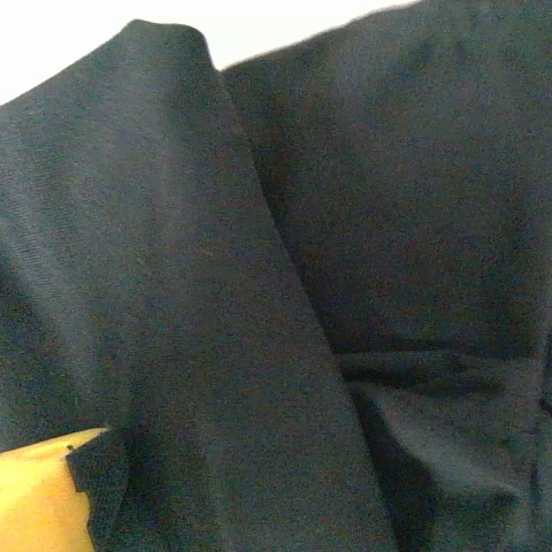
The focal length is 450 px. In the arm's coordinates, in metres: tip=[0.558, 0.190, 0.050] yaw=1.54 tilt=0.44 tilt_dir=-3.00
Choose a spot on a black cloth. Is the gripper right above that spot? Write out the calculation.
Black cloth: at (395, 154)
Spot straight below the gripper: (354, 415)
Offset right in the image ≈ 0.011 m
Offset up in the image ≈ 0.068 m
Image right, in the arm's axes = (cos(yaw), sin(yaw)) = (cos(1.54), sin(1.54)) = (0.031, 1.000)
Image up, in the arm's axes = (-sin(yaw), cos(yaw)) = (-1.000, 0.031)
Move = offset right · image right + offset up · image up = 0.011 · (0.031, 1.000) + 0.068 · (-1.000, 0.031) = (-0.068, 0.013) m
Goal = tip + move = (0.558, 0.190) + (-0.068, 0.013) = (0.490, 0.203) m
Distance to move = √((-0.068)² + 0.013²) = 0.069 m
Lined up (within 0.02 m)? 0.069 ≥ 0.02, so no
